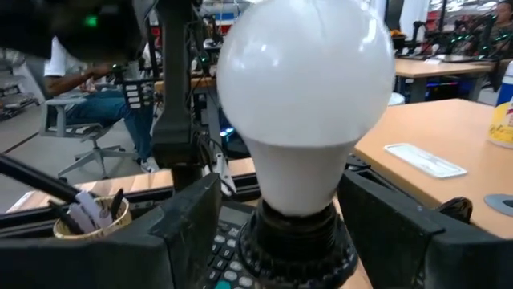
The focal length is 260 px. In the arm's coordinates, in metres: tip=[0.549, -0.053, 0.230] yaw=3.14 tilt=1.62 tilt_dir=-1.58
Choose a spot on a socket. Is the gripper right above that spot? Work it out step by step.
Socket: pixel (296, 240)
Spot straight below the gripper: below the picture
Gap right in the picture ~ 0.005 m
Gap up in the picture ~ -0.017 m (measured in the arm's xy plane; from this camera angle, the point appears above the landing spot)
Picture right, in the arm's axes = (cos(yaw), sin(yaw)) = (cos(3.14), sin(3.14)) = (-1.000, 0.002)
Picture up, in the arm's axes = (-sin(yaw), cos(yaw)) = (-0.002, -1.000)
Move = gap right * picture right + gap up * picture up = 0.005 * (-1.000, 0.002) + (-0.017) * (-0.002, -1.000) = (-0.005, 0.017) m
Target = tip + move = (0.549, -0.053) + (-0.005, 0.017) = (0.544, -0.036) m
Length of the move = sqrt((-0.005)**2 + 0.017**2) = 0.018 m
Lined up (within 0.02 m)? 0.018 < 0.02, so yes
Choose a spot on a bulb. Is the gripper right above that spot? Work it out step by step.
Bulb: pixel (304, 104)
Spot straight below the gripper: below the picture
Gap right in the picture ~ 0.006 m
Gap up in the picture ~ -0.028 m (measured in the arm's xy plane; from this camera angle, the point appears above the landing spot)
Picture right, in the arm's axes = (cos(yaw), sin(yaw)) = (cos(3.14), sin(3.14)) = (-1.000, 0.002)
Picture up, in the arm's axes = (-sin(yaw), cos(yaw)) = (-0.002, -1.000)
Move = gap right * picture right + gap up * picture up = 0.006 * (-1.000, 0.002) + (-0.028) * (-0.002, -1.000) = (-0.006, 0.028) m
Target = tip + move = (0.549, -0.053) + (-0.006, 0.028) = (0.543, -0.025) m
Length of the move = sqrt((-0.006)**2 + 0.028**2) = 0.029 m
Lined up (within 0.02 m)? 0.029 >= 0.02, so no
